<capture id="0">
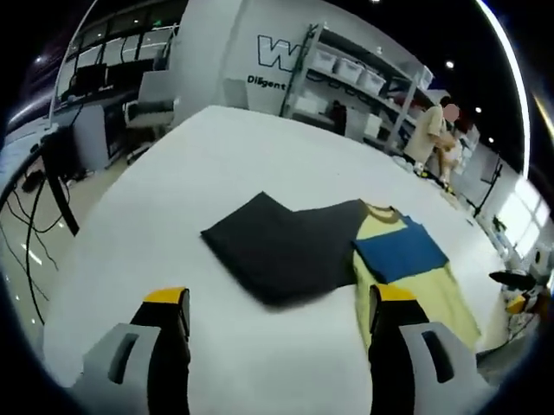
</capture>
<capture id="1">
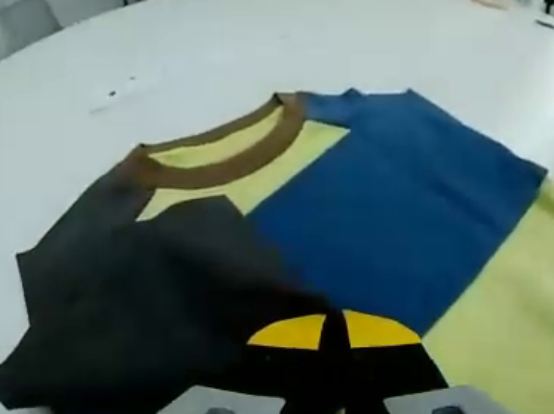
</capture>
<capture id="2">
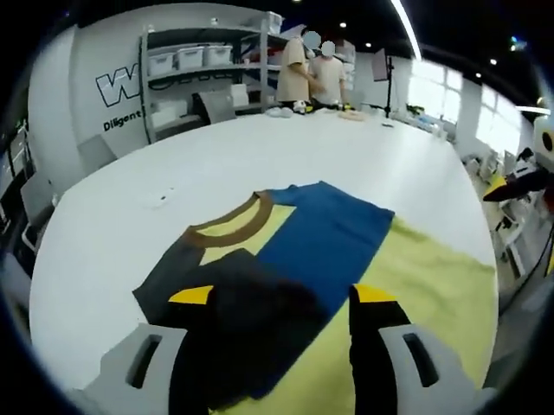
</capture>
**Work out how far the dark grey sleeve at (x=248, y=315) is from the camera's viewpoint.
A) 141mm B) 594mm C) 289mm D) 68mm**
A

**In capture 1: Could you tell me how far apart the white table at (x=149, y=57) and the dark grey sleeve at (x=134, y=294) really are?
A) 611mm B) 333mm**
B

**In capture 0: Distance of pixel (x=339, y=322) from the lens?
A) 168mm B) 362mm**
A

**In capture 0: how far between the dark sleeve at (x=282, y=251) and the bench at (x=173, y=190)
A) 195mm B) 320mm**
A

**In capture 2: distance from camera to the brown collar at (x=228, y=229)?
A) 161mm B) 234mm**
B

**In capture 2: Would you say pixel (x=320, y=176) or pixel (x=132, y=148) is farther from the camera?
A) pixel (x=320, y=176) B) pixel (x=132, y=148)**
B

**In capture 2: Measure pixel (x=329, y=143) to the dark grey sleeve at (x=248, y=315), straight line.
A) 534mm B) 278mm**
A

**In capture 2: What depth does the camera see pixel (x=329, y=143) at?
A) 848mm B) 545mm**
B

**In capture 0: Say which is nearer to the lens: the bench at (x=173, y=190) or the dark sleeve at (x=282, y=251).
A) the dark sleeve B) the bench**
A

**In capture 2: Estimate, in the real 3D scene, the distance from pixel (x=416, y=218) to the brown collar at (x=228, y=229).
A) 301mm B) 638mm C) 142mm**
A

